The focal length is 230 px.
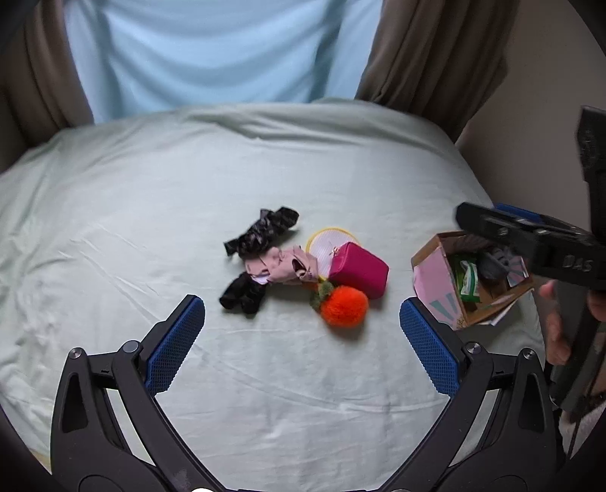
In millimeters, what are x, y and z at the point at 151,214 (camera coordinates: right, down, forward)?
(-307, -39, 402)

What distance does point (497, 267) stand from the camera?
15.22 inches

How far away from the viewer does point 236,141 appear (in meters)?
0.549

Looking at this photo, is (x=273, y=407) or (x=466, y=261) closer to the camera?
(x=273, y=407)

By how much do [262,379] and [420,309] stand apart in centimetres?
29.2

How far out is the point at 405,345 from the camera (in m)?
0.348

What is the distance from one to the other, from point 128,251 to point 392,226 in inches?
21.47

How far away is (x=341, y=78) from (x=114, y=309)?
108.7 centimetres

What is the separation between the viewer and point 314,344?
33.6cm

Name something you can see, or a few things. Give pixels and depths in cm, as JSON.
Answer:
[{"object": "black patterned cloth", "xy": [267, 230], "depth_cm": 38.8}, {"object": "orange fluffy ball", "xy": [344, 305], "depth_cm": 33.0}, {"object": "pale green sheet", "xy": [152, 197], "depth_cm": 42.3}, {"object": "magenta pouch", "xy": [358, 270], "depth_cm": 35.8}, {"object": "pink crumpled cloth", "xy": [282, 265], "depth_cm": 35.6}, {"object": "black sock", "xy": [242, 295], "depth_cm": 33.9}]

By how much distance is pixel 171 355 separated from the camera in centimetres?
7.4

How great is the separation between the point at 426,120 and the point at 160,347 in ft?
3.178

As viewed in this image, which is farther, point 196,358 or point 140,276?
point 140,276

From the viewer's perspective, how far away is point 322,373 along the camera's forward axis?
12.22 inches

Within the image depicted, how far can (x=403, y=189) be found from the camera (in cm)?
54.9

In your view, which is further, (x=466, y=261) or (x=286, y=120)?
(x=286, y=120)

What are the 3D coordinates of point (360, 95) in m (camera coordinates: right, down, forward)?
(0.220, -0.526, 0.754)

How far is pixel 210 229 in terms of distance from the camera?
41.0cm
